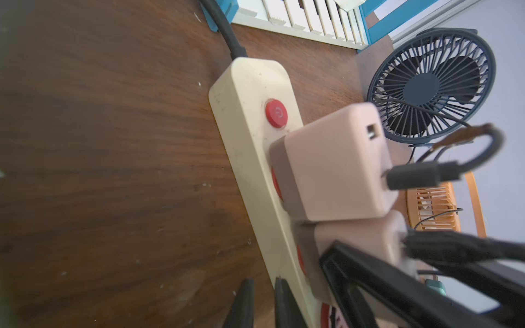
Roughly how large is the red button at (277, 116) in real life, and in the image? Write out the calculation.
Actual size ~ 1.7 cm
Edges: (271, 99), (281, 127)
Size in pixels = sqrt((281 - 271)**2 + (127 - 99)**2) = 30 px
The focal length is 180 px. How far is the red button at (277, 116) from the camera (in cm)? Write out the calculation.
Distance from the camera = focal length * actual size / size in pixels = 180 * 1.7 / 30 = 10.2 cm
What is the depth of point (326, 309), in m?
0.111
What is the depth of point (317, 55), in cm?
22.7
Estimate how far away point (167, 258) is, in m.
0.093
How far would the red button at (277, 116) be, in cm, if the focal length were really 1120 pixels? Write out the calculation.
Distance from the camera = focal length * actual size / size in pixels = 1120 * 1.7 / 30 = 63.5 cm
